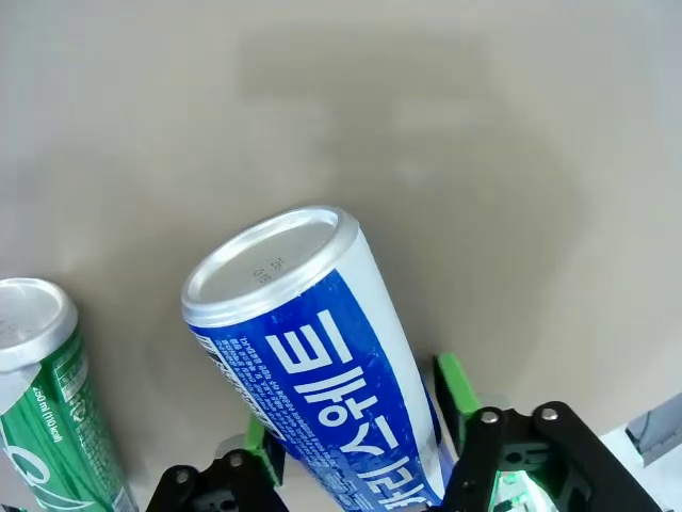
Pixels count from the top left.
1. Pixel (x=288, y=32) — depth?
1) 6.4 centimetres 2) 9.7 centimetres
2
2. Tell me the distance between the camera and the green can at pixel (x=53, y=416).
1) 19.0 centimetres 2) 9.8 centimetres
2
3. How far away from the viewer does the blue drink can at pixel (x=330, y=372) sit?
1) 12.7 centimetres 2) 8.6 centimetres
2
4. Need depth of pixel (x=165, y=458) from the camera.
1) 16.6 centimetres 2) 74.3 centimetres 3) 7.9 centimetres 4) 35.1 centimetres
1
